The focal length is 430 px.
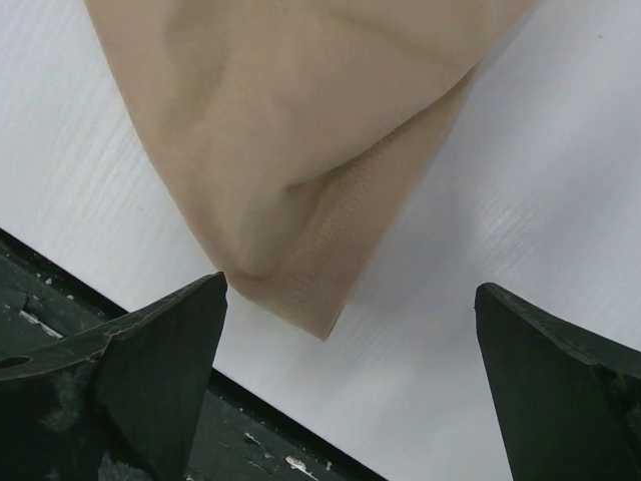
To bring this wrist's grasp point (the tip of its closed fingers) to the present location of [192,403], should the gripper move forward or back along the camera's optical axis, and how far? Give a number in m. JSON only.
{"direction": "back", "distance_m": 0.024}

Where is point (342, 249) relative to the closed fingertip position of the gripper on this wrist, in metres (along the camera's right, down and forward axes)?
(-0.002, -0.014, 0.011)

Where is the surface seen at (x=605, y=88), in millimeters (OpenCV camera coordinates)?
(96, -51, 137)

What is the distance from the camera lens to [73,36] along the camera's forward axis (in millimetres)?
154

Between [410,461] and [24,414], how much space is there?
0.158m

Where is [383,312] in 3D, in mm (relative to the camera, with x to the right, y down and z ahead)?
(24, 28, 165)

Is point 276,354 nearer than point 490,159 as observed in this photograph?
No

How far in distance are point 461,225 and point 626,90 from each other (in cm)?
7.1

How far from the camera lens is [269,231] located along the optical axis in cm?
16.2

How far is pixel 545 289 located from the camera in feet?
0.511

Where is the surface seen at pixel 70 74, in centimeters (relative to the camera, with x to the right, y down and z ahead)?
(-8.6, -5.7, 15.7)

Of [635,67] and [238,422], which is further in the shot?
[238,422]

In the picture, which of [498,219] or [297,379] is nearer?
[498,219]

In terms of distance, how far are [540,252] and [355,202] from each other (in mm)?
71

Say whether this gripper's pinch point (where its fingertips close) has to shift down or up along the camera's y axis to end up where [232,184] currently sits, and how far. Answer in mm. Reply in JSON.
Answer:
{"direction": "up", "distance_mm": 37}

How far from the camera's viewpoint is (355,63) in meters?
0.145

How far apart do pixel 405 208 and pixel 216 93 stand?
7.7 cm

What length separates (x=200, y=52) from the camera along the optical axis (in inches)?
5.91

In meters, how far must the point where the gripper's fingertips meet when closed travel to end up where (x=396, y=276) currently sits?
0.023

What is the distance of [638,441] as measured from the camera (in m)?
0.060

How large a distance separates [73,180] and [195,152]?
48 millimetres

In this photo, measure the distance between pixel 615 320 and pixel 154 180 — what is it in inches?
7.12

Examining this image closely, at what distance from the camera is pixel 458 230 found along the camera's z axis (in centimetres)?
15.4

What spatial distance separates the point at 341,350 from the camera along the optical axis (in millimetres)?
171

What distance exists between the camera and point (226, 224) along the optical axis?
0.537 feet
